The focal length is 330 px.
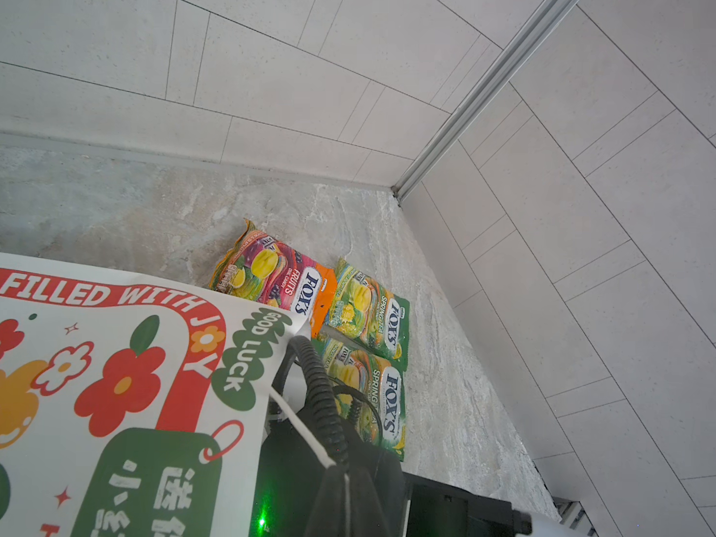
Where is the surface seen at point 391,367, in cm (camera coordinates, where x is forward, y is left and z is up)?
(51.1, -5.1, -14.9)

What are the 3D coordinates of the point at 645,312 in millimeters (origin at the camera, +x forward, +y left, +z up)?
(532, -451, -67)

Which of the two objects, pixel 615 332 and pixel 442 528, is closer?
pixel 442 528

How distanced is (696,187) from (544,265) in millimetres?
214

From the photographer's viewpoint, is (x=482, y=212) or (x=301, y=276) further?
(x=482, y=212)

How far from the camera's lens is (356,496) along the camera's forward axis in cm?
7.3

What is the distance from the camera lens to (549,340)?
63.0cm

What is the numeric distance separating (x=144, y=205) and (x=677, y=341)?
795 mm

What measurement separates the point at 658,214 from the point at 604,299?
0.454 ft

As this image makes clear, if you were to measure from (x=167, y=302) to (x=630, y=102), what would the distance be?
68.8cm

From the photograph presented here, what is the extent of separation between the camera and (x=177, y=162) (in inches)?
19.81

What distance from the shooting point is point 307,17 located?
1.518 feet

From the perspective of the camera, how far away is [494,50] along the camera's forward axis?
25.61 inches

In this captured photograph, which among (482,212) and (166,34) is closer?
(166,34)

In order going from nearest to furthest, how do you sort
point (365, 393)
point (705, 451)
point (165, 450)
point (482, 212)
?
point (165, 450)
point (365, 393)
point (705, 451)
point (482, 212)

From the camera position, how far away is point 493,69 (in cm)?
67.5

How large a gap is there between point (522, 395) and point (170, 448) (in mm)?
718

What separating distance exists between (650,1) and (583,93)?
0.118 metres

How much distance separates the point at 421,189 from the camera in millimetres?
819

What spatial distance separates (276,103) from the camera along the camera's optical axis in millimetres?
541

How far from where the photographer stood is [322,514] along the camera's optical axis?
0.222 ft

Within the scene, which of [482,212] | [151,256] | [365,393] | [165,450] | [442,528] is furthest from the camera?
[482,212]

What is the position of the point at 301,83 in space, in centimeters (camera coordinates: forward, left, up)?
(53.4, 9.1, 27.2)
